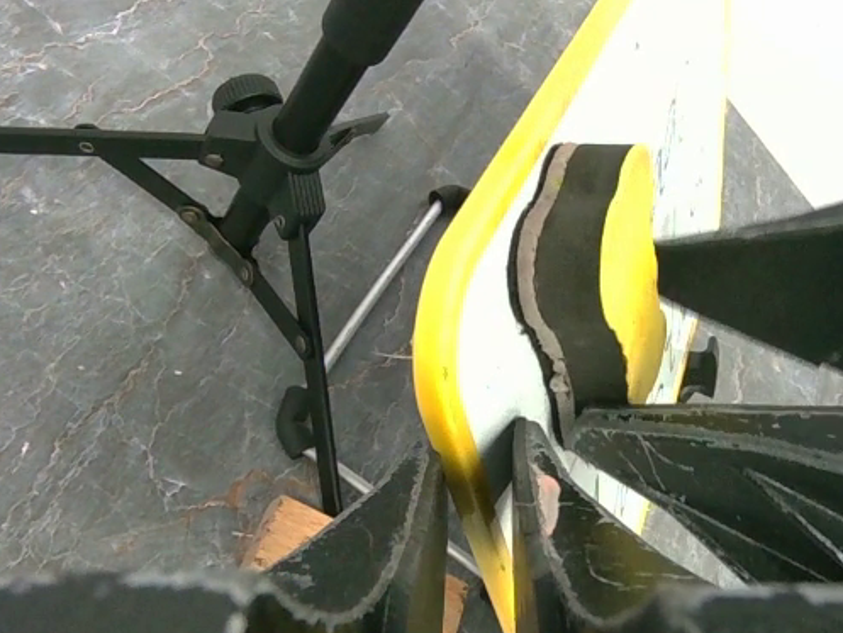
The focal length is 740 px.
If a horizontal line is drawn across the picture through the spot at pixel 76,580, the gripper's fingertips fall above it.
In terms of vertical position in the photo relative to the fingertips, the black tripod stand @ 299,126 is further up.
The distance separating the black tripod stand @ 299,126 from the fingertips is 4.5 inches.
